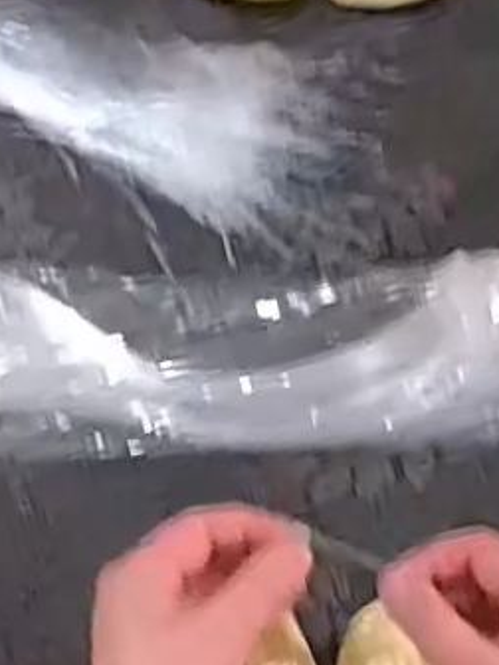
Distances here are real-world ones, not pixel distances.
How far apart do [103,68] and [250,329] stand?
0.258m

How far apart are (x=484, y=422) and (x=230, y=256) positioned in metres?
0.190

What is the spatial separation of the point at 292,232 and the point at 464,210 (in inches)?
4.34

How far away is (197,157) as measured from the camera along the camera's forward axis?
784mm

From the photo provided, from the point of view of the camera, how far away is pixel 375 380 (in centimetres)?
64.8

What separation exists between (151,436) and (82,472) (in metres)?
0.042

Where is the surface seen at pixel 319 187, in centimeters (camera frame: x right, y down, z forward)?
(4.5, -9.2, 77.4)

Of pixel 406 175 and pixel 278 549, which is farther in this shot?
pixel 406 175

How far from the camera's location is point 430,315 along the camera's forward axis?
664 millimetres

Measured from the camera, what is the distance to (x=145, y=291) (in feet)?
2.316

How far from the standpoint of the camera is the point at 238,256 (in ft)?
2.394

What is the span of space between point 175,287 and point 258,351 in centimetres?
7.7

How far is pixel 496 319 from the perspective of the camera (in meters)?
0.653

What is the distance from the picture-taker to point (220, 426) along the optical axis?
64.1cm

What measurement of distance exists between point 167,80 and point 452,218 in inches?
8.72

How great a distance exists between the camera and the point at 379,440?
0.638 meters

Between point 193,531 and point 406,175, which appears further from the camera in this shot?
point 406,175

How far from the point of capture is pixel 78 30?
85.2 centimetres

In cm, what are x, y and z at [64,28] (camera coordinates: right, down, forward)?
(-12.8, -20.8, 85.0)

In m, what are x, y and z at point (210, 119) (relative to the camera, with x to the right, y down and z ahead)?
(-0.026, -0.140, 0.811)
